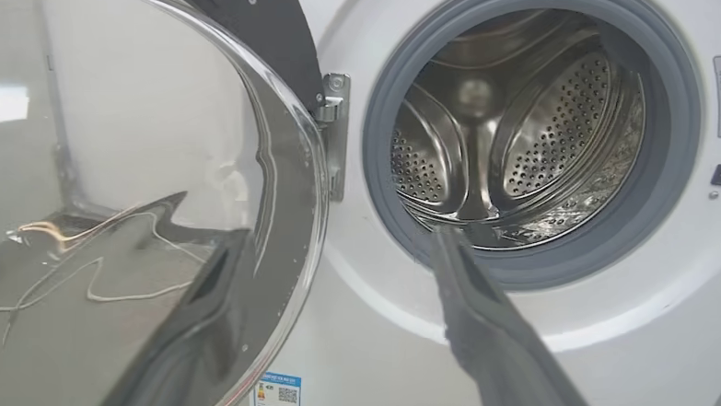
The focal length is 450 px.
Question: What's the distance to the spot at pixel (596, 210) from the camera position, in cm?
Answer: 53.9 cm

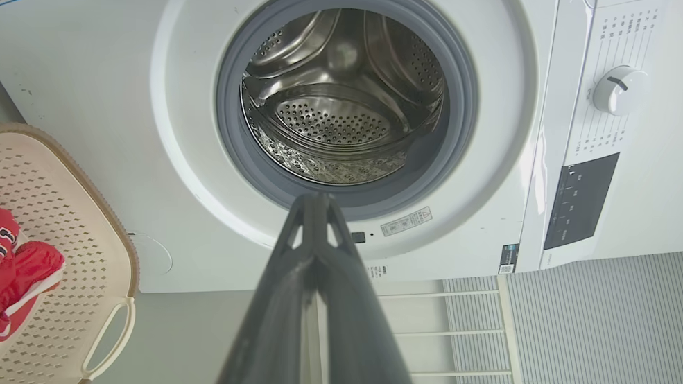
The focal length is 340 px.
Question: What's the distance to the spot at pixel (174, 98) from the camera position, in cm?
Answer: 44.7 cm

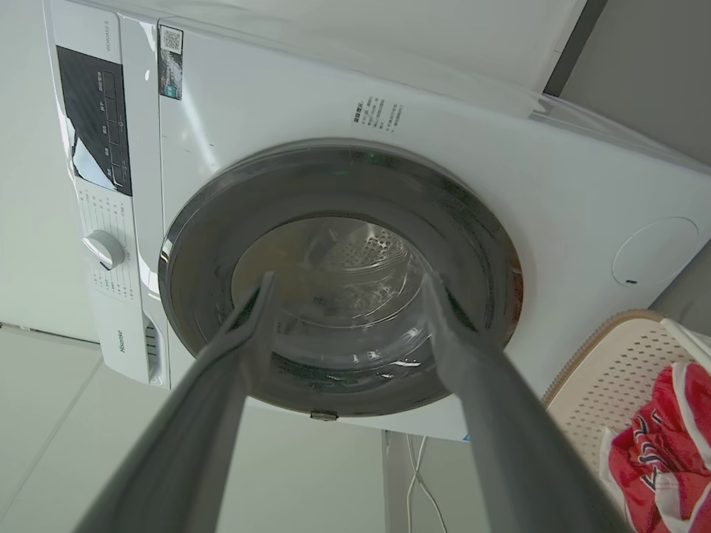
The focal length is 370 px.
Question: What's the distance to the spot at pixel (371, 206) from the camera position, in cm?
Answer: 41.8 cm

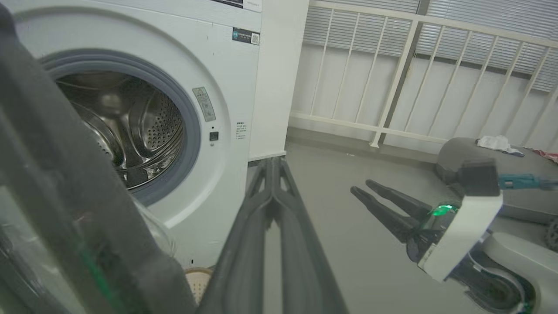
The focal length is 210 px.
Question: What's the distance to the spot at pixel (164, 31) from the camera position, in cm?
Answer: 37.4 cm

